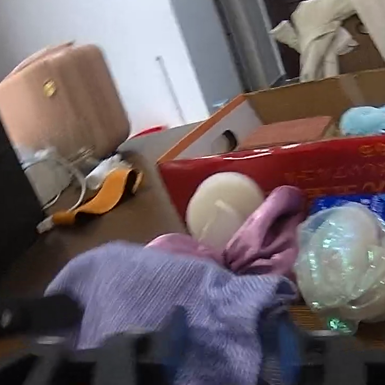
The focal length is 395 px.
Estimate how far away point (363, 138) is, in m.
0.262
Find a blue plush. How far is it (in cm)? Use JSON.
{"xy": [378, 119], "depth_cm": 38.1}
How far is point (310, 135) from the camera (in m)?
0.403
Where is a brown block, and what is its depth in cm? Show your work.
Location: (293, 132)
Endpoints: (243, 139), (333, 126)
Apparent size = sqrt((333 - 243)^2 + (139 - 126)^2) = 91 px
Physical size ≈ 10.6 cm
Depth = focal length * physical size / apparent size = 395 * 10.6 / 91 = 46.0 cm
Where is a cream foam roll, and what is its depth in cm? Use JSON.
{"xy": [225, 206], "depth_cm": 28.1}
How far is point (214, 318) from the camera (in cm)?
13.8
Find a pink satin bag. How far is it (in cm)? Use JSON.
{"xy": [267, 227], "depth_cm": 24.5}
